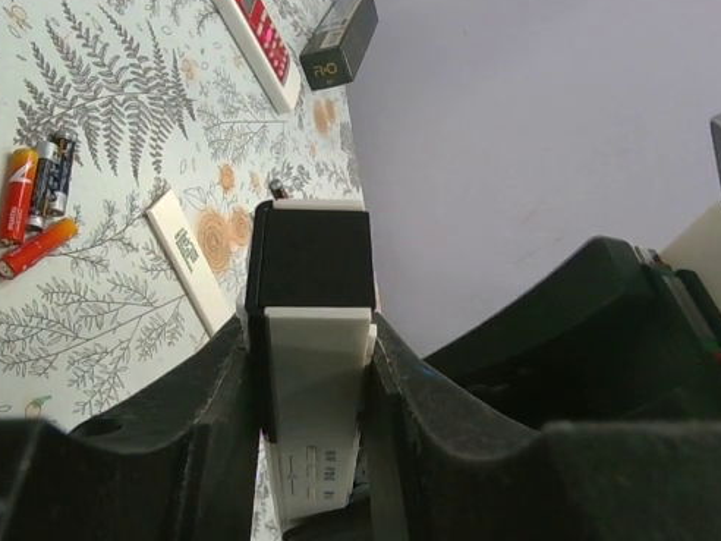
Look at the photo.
Estimate the camera's range to the point at (207, 170). Report lengths in millimeters. 397 millimetres
Which is further into the scene, the point at (422, 390) or the point at (434, 359)? The point at (434, 359)
How far is the point at (627, 230) to the point at (188, 226)? Report lengths in millimeters. 563 millimetres
Can you tell how far the point at (627, 230) is from the camera? Report lengths in millimeters. 717 millimetres
Given the point at (188, 226) and the point at (378, 18), return the one closer to the camera. The point at (188, 226)
Compute the depth of the point at (349, 326) in camera coordinates. Report lengths in millimeters. 100 millimetres
How much is the distance from the point at (422, 390) to the point at (378, 18)? Report lengths in millimeters. 746 millimetres
